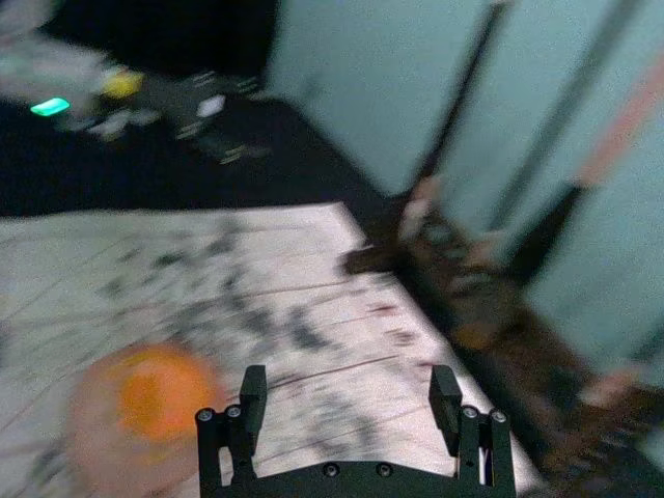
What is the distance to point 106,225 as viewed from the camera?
0.406m

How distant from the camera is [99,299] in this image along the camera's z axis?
13.15 inches

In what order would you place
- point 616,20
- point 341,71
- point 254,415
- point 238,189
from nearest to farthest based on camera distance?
point 254,415 → point 616,20 → point 238,189 → point 341,71

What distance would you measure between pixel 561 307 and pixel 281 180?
37.1 cm

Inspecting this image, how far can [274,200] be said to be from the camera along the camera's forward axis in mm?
519

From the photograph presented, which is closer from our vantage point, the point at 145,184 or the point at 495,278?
the point at 495,278

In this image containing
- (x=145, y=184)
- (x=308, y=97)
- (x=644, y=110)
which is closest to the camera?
(x=644, y=110)

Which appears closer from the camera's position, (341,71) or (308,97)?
(341,71)

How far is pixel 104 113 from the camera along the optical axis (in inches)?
13.63

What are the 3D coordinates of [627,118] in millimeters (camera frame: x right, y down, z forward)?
(147, -64, 200)

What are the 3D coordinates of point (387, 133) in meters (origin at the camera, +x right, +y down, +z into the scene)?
(0.085, -0.170, 0.599)

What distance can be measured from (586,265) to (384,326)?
0.191 meters

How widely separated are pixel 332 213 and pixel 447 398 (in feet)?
1.289

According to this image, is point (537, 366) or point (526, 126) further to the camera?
point (526, 126)

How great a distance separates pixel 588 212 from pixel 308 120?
0.534 meters

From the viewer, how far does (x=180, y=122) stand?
1.114ft

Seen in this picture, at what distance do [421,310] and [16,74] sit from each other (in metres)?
0.405

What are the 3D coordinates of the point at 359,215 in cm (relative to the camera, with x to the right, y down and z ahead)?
(3.9, -4.5, 53.8)

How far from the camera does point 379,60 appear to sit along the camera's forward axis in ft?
1.974

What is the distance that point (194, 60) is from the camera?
892mm

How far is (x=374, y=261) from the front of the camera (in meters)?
0.435

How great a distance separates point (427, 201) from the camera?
36.8 cm

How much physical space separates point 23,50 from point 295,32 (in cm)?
60.7
